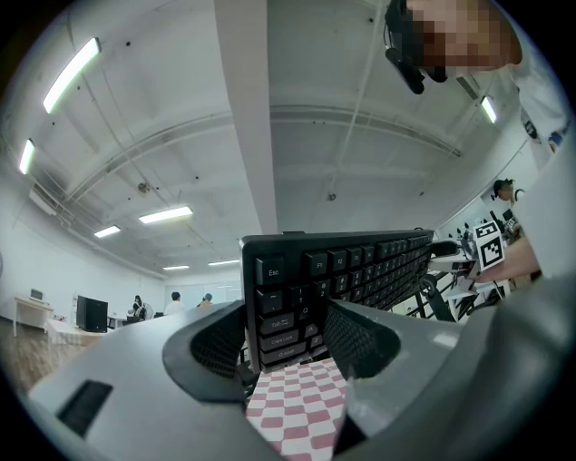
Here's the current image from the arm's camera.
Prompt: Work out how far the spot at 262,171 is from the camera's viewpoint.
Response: Approximately 1022mm.

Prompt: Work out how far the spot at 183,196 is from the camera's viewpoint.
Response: Approximately 2767mm.

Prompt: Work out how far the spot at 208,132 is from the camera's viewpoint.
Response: Approximately 1703mm.

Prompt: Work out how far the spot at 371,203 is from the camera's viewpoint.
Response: Approximately 3979mm.

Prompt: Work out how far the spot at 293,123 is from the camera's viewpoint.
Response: Approximately 1849mm.

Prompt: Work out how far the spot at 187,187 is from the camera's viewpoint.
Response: Approximately 2587mm.

